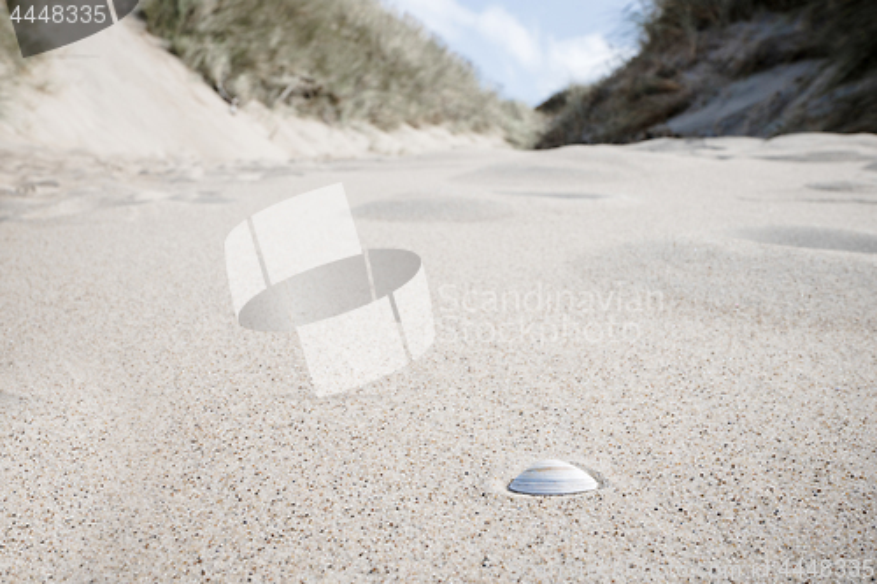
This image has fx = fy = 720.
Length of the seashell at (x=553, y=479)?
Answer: 3.8 centimeters
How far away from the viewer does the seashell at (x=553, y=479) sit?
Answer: 31.7 centimeters
